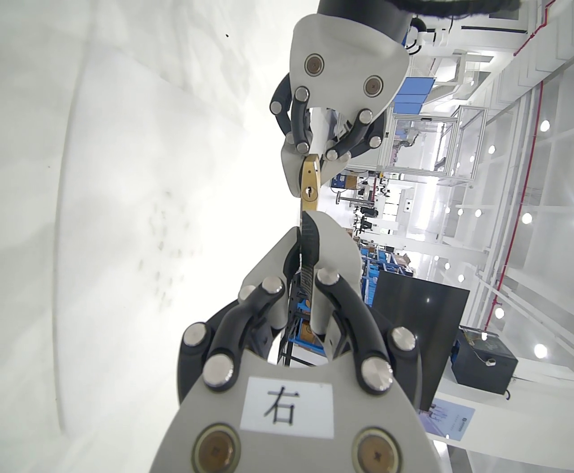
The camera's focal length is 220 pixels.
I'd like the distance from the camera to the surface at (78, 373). roughly 14.4 centimeters
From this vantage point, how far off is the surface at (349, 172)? roughly 359.2 centimeters
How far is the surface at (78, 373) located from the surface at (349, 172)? roughly 379.5 centimeters
